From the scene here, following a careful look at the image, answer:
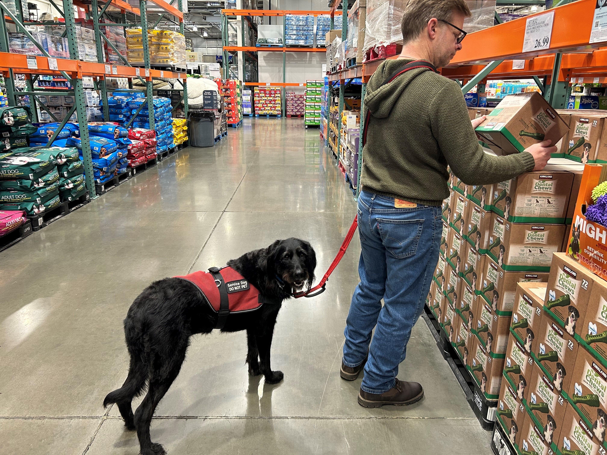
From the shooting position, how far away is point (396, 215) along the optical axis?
175 cm

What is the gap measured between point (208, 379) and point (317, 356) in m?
0.68

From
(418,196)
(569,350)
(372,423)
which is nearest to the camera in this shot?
(569,350)

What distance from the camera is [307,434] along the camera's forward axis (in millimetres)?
2012

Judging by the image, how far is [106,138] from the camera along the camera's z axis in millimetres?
6637

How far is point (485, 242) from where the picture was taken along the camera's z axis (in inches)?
80.9

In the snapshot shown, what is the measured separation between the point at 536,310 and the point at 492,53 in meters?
1.28

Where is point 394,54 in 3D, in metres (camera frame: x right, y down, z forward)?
(0.87, -1.67, 3.97)

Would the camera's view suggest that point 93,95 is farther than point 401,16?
Yes

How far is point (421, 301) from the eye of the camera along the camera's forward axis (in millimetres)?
1943

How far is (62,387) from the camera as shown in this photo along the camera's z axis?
2.31m

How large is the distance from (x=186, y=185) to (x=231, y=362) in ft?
16.3

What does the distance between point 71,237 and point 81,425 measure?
9.94ft

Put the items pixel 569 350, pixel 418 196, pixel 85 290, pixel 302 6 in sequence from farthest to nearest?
pixel 302 6 → pixel 85 290 → pixel 418 196 → pixel 569 350

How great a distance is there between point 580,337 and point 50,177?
17.6ft

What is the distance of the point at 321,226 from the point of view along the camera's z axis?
16.5ft

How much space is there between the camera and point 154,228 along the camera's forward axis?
4875mm

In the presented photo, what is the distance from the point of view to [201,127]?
11.2m

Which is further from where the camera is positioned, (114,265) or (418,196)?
(114,265)

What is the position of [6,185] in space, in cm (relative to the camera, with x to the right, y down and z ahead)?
(-326, -46, 454)

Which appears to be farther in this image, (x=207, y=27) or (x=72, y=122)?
(x=207, y=27)

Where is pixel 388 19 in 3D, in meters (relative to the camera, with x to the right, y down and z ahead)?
(0.77, -1.89, 3.75)

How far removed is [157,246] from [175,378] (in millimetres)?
2676
